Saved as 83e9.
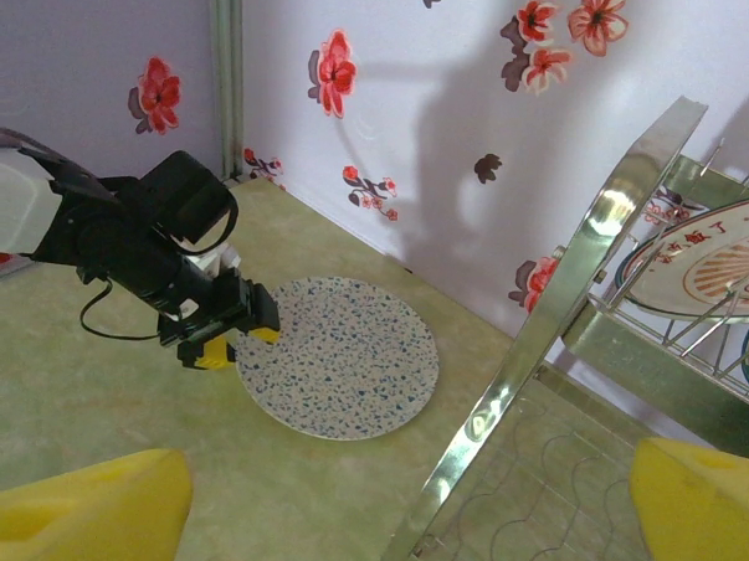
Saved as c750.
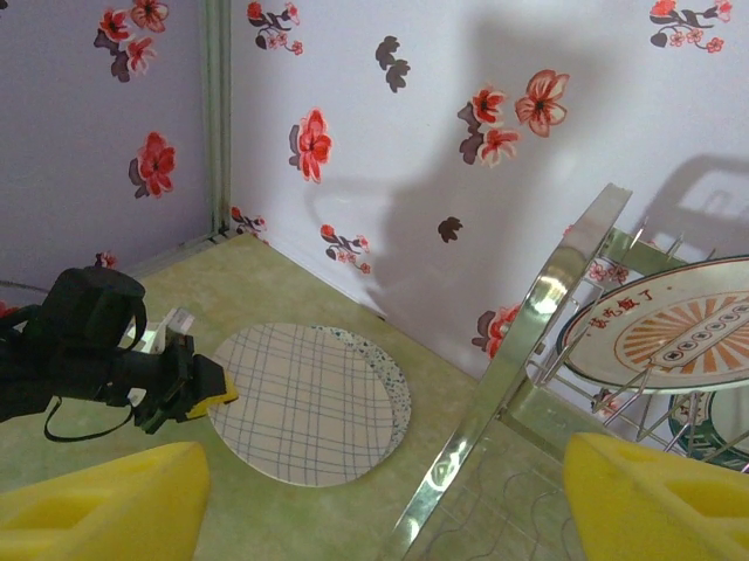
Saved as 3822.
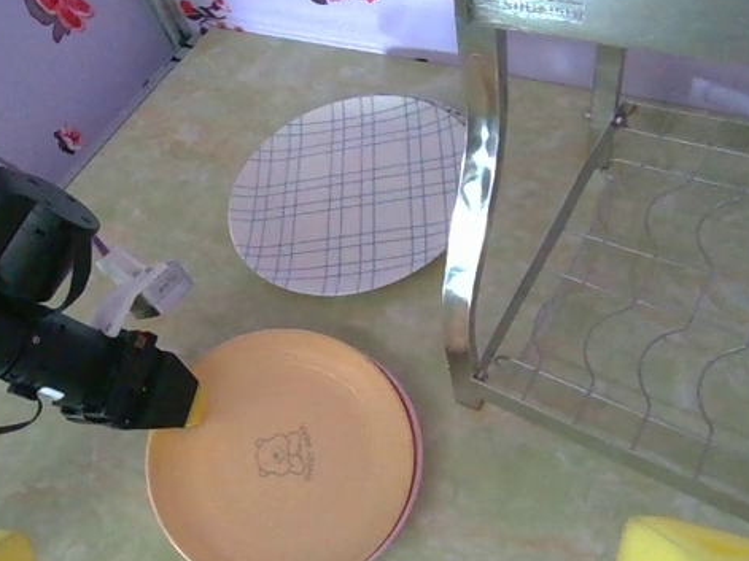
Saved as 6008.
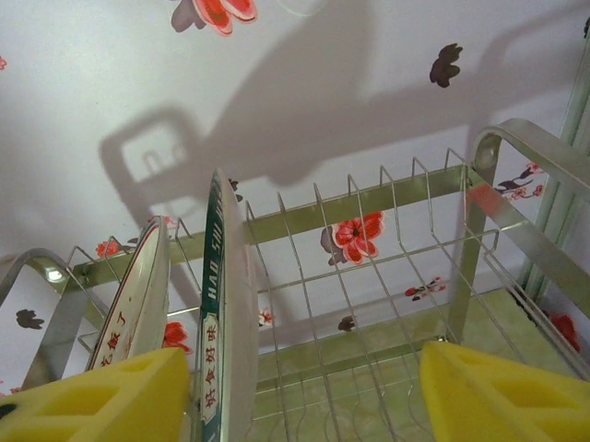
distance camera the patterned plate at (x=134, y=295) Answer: 10.7 inches
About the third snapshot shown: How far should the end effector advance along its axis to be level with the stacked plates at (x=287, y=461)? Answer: 12.6 inches
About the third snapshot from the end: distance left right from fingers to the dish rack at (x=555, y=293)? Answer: 4.0 inches to the right
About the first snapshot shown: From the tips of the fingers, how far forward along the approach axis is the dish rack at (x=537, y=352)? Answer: 7.4 inches
